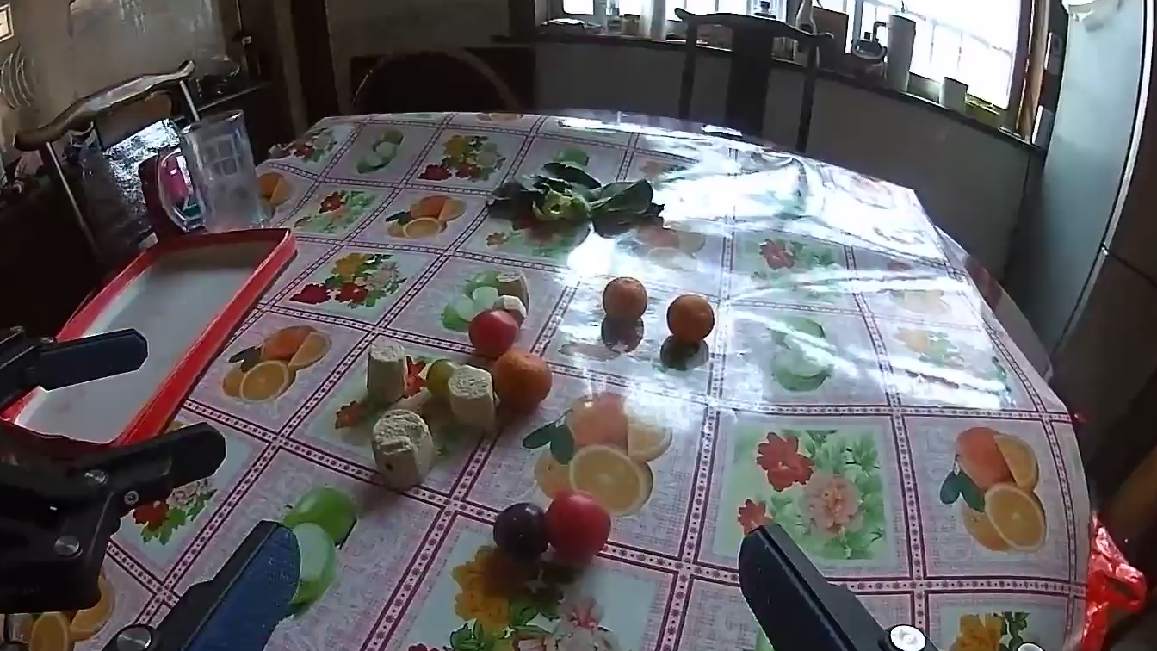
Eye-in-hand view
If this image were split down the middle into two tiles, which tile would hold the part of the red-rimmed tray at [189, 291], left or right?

left

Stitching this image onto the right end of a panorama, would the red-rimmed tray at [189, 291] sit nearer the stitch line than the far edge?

yes

